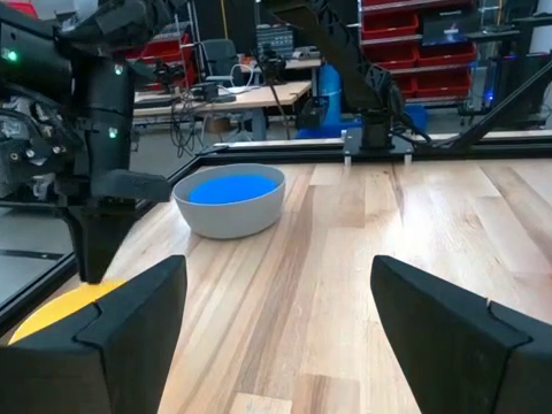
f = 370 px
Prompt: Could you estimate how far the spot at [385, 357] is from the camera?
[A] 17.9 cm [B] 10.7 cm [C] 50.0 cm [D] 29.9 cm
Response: D

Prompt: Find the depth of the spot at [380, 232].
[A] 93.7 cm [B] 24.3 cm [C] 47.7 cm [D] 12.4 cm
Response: C

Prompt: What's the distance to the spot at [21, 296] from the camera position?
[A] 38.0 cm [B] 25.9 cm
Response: A

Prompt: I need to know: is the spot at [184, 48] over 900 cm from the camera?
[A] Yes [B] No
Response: B

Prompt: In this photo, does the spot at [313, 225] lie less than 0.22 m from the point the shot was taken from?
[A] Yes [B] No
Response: B

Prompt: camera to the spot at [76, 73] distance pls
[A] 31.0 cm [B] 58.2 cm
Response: A

